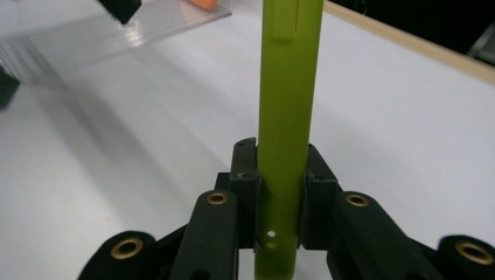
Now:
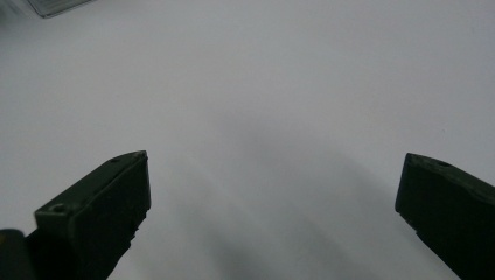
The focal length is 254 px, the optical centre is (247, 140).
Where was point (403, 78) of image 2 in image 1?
[439, 215]
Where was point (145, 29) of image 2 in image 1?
[146, 114]
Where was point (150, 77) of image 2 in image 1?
[150, 190]
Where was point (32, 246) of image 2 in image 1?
on the gripper
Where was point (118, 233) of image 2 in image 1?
on the gripper
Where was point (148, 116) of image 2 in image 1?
hidden
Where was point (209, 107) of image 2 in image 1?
hidden
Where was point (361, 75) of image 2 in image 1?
[393, 207]
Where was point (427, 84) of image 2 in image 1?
[466, 227]
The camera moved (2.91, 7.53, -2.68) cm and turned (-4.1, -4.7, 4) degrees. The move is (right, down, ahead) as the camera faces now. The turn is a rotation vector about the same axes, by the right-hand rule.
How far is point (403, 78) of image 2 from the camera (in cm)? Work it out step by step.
Same point in image 1: (439, 215)
Lens distortion: small
With the camera's turn undone = (439, 215) rotated by (4.1, 4.7, -4) degrees = (475, 185)
Disparity in y = 185 − 78 = 107 px
Pixels from centre = 185 − 140 = 45 px
Depth = (focal length × move down − pixels from centre × move ahead) ÷ disparity = (254 × 7.53 − 45 × (-2.68)) ÷ 107 = (1912.62 − (-120.6)) ÷ 107 = 2033.22 ÷ 107 = 19.0 cm
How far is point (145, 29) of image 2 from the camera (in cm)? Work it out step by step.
Same point in image 1: (146, 114)
Lens distortion: small
With the camera's turn undone = (146, 114) rotated by (4.1, 4.7, -4) degrees = (167, 103)
Disparity in y = 103 − 29 = 74 px
Pixels from centre = 103 − 140 = -37 px
Depth = (focal length × move down − pixels from centre × move ahead) ÷ disparity = (254 × 7.53 − (-37) × (-2.68)) ÷ 74 = (1912.62 − 99.16) ÷ 74 = 1813.46 ÷ 74 = 24.5 cm
